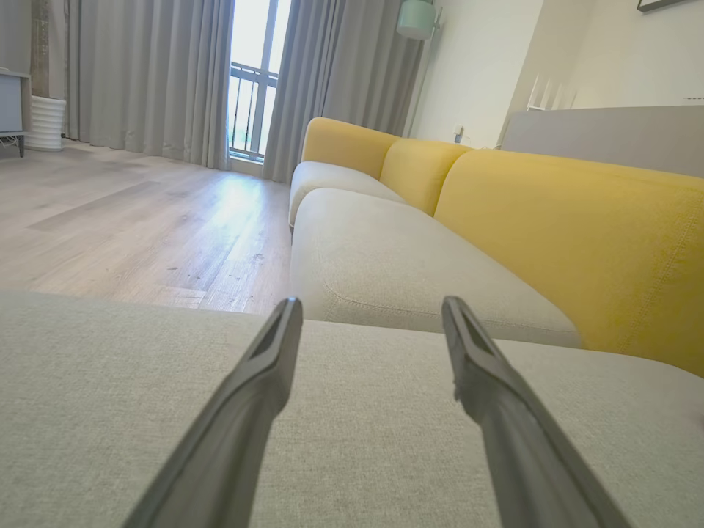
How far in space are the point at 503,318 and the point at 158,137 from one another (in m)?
3.596

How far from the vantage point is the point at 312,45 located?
10.729ft

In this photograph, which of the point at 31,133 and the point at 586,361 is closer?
the point at 586,361

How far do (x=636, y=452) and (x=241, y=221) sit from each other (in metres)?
1.994

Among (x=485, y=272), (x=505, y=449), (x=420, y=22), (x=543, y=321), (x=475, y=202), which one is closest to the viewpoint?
(x=505, y=449)

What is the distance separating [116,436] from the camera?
8.34 inches

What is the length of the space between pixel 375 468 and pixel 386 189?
1.847m

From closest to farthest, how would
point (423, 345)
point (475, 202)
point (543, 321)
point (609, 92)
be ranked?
point (423, 345) → point (543, 321) → point (475, 202) → point (609, 92)

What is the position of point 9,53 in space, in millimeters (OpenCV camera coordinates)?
(-2228, -1377, 2355)

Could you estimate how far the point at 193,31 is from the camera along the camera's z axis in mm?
3114

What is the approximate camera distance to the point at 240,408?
69 mm

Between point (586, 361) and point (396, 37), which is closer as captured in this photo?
point (586, 361)

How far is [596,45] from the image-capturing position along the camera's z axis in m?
1.618

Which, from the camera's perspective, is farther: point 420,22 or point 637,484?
point 420,22

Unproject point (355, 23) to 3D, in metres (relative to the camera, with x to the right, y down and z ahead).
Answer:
(0.032, -2.148, 3.248)

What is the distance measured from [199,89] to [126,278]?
2.692 metres

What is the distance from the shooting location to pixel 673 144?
93.7 centimetres

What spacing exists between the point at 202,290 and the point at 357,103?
111.79 inches

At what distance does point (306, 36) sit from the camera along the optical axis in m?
3.245

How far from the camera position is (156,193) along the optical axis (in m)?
2.195

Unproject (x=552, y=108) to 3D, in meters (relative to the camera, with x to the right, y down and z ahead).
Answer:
(0.988, -0.767, 1.733)

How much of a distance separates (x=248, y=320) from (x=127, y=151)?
3644 millimetres

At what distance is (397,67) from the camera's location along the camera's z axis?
3.412 meters
